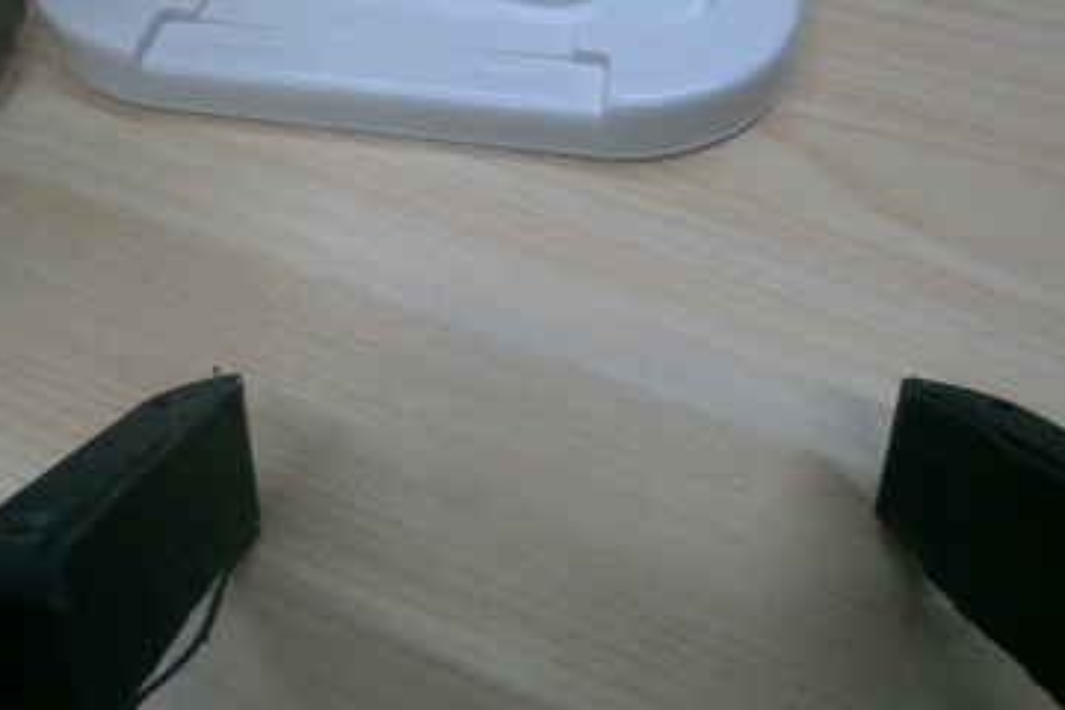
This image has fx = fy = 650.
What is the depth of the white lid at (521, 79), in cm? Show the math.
Physical size ~ 14.7 cm
Opposite edges: (84, 79), (785, 79)
Size in pixels = 785 - 84 = 701 px
Distance = focal length * physical size / size in pixels = 650 * 14.7 / 701 = 13.6 cm
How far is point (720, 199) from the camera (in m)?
0.125
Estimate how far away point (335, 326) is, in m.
0.113
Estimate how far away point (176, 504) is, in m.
0.066
